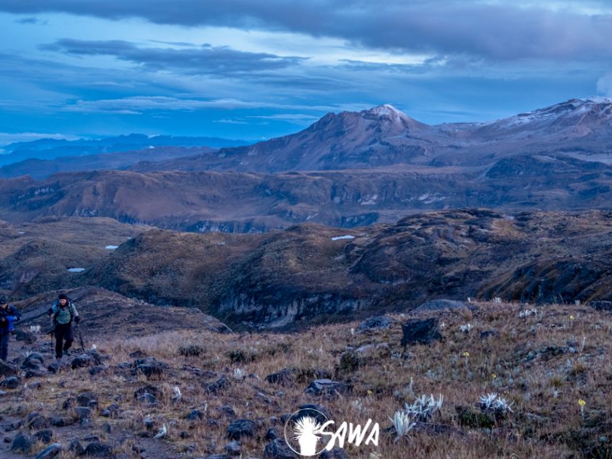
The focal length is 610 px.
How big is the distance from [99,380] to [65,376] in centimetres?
124

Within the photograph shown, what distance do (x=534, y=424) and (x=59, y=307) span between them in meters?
14.7

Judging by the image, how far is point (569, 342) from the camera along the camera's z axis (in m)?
13.3

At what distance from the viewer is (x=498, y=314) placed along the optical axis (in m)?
18.0

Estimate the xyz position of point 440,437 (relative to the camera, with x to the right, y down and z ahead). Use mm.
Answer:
(1897, 2932, 8544)

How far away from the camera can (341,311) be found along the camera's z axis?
63.7 m

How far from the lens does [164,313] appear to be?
37323 mm

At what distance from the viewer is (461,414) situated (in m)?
9.61

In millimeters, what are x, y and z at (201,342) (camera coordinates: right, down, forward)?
(-3617, 3933, 21405)

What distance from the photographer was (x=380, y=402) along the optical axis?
10854mm

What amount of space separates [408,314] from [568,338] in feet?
28.1

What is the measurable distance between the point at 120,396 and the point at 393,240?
68.9 metres

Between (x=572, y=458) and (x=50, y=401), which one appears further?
(x=50, y=401)

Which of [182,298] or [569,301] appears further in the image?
[182,298]

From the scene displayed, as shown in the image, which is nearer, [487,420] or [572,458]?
[572,458]

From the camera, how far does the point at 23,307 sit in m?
48.7

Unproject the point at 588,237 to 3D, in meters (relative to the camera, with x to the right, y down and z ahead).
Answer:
(32.38, 0.98, 68.55)

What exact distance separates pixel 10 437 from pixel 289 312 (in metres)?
58.0

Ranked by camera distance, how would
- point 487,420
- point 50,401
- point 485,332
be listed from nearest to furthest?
point 487,420 → point 50,401 → point 485,332

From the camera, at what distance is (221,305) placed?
7420 centimetres

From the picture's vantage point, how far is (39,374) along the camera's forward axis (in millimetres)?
14798

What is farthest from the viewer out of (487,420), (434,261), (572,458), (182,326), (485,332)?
(434,261)

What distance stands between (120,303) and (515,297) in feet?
92.0
